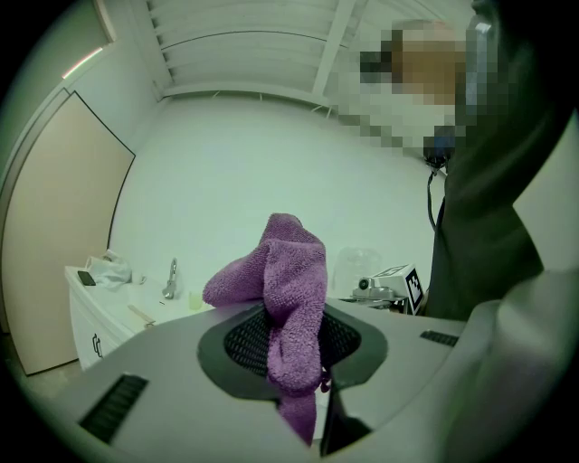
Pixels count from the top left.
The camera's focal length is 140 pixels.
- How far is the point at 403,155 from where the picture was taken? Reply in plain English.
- The camera is 128 centimetres from the point at 403,155.
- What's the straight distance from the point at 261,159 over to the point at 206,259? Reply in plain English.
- The distance is about 83 centimetres.
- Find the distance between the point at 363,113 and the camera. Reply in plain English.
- Estimated at 107 centimetres.
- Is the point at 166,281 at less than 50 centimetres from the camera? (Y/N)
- N
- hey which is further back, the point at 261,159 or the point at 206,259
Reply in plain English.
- I think the point at 261,159.
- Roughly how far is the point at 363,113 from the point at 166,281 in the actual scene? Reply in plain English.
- roughly 226 centimetres
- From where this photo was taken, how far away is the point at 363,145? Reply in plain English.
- Roughly 119 centimetres from the viewpoint.
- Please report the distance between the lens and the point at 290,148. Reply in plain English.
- I'd estimate 105 centimetres.
